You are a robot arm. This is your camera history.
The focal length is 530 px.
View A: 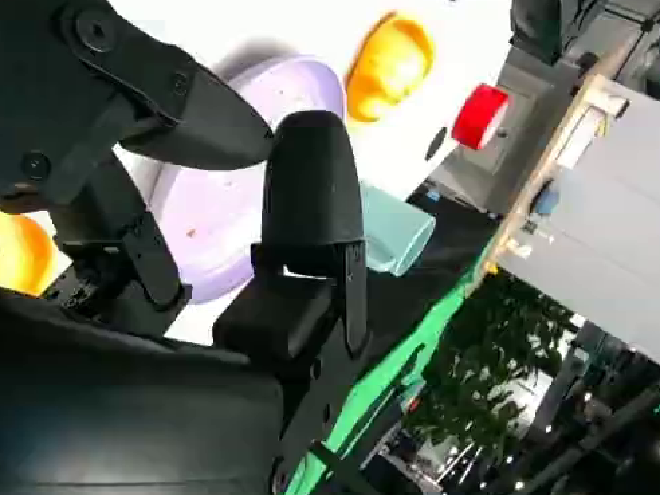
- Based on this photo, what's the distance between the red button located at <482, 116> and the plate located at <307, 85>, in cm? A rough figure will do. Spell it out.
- forty-nine centimetres
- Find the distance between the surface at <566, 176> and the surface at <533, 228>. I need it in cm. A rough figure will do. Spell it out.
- twenty-nine centimetres
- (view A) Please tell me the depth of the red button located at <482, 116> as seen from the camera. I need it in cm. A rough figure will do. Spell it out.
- seventy-nine centimetres
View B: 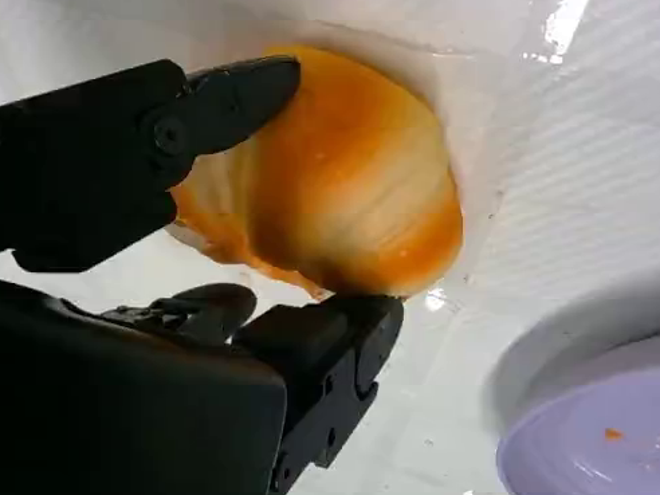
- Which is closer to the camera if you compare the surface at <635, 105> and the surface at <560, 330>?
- the surface at <635, 105>
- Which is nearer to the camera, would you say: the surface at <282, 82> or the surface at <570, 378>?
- the surface at <282, 82>
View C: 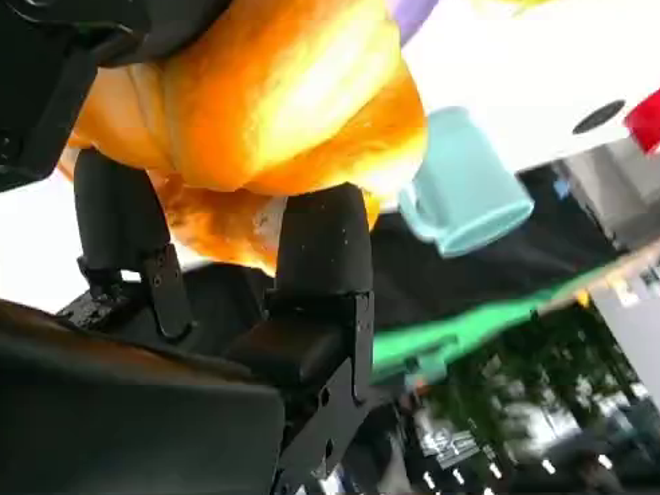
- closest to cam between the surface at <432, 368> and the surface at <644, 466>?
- the surface at <432, 368>
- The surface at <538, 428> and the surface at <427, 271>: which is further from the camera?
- the surface at <538, 428>
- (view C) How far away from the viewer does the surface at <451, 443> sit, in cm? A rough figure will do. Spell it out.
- three hundred eighty-three centimetres
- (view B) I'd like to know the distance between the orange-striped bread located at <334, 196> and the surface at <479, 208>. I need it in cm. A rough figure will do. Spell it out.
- five centimetres
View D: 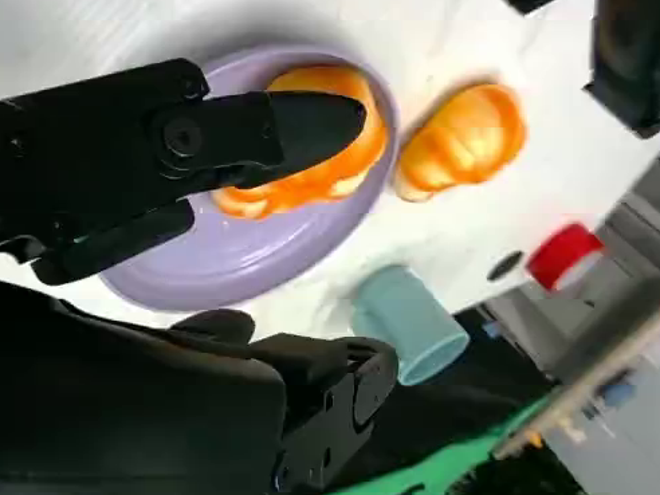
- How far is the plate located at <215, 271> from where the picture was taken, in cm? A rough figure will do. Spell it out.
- thirty-five centimetres
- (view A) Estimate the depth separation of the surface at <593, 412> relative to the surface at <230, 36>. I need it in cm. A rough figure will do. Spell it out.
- four hundred thirteen centimetres
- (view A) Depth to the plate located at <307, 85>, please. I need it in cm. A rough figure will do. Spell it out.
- thirty-seven centimetres
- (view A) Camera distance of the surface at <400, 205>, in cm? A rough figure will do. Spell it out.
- sixty centimetres
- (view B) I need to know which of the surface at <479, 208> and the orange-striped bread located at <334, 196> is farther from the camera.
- the surface at <479, 208>
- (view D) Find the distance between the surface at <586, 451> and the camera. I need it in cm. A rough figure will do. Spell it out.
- two hundred twenty-one centimetres
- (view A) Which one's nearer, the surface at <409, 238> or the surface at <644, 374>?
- the surface at <409, 238>
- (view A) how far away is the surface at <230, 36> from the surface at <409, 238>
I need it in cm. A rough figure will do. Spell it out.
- thirty-three centimetres
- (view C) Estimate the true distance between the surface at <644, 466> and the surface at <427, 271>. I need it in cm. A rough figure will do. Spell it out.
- four hundred one centimetres
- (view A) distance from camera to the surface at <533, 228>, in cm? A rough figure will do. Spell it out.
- two hundred forty-four centimetres
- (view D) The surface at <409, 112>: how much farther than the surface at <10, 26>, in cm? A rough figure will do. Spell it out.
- seventeen centimetres
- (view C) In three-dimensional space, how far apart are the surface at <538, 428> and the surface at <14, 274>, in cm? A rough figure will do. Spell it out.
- three hundred ninety-five centimetres
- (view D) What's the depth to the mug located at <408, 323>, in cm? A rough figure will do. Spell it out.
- fifty centimetres
